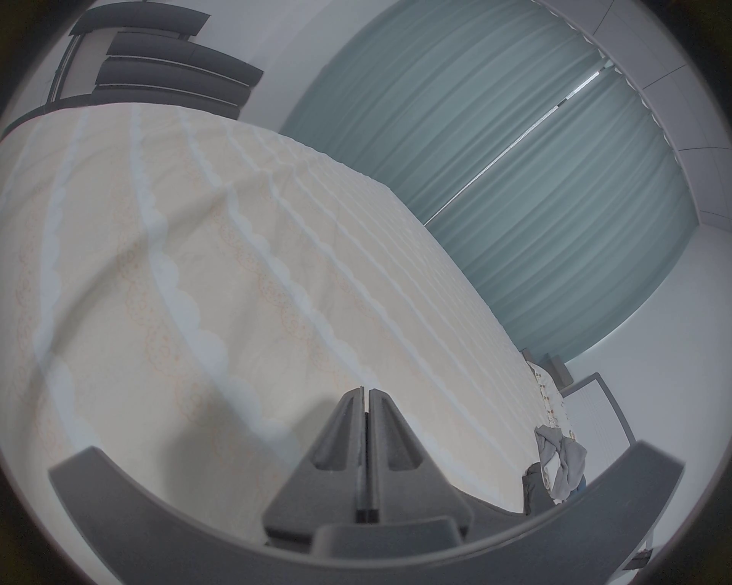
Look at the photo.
- distance camera point (464, 338)
1) 0.170 m
2) 0.534 m
3) 0.249 m
4) 0.364 m
- 4) 0.364 m
- distance from point (379, 285) to point (464, 338)?
1) 0.236 m
2) 0.377 m
- 1) 0.236 m
- Now determine: point (406, 234) or point (330, 129), which is farther from the camera?
1) point (330, 129)
2) point (406, 234)
- 1) point (330, 129)
